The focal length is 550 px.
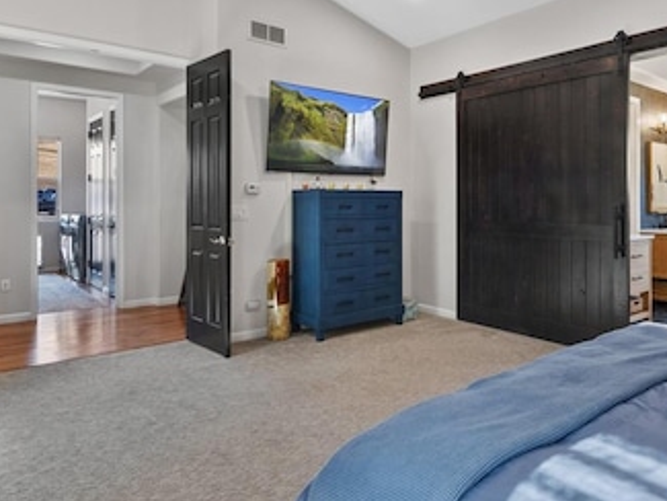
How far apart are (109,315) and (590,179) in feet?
16.6

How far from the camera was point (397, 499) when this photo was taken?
1209 mm

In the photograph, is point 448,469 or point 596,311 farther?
point 596,311

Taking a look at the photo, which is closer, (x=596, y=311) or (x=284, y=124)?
(x=596, y=311)

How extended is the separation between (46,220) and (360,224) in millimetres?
6552

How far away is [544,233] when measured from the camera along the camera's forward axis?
182 inches

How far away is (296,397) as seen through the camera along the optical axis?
351 cm

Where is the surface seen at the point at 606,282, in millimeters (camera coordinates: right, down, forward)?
(2187, 252, 4117)

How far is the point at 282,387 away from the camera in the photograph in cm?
371

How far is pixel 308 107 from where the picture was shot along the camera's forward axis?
5.14m

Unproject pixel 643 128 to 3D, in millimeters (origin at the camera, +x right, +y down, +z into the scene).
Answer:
(3838, -1507, 6218)

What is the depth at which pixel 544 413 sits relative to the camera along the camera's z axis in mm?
1378

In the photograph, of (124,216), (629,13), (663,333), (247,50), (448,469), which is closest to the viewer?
(448,469)

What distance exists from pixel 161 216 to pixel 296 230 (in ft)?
7.84

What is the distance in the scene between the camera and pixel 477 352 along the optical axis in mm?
4366

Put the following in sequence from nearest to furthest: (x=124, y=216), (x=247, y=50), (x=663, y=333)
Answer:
(x=663, y=333) → (x=247, y=50) → (x=124, y=216)

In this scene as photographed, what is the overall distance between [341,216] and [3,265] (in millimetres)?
3449

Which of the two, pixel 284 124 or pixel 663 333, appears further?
pixel 284 124

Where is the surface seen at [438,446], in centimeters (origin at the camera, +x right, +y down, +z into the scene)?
(25, 45, 128)

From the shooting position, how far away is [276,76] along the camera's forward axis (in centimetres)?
504

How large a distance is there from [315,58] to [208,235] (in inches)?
78.5

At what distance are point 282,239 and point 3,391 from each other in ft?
7.67

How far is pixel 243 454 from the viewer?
2.78 meters
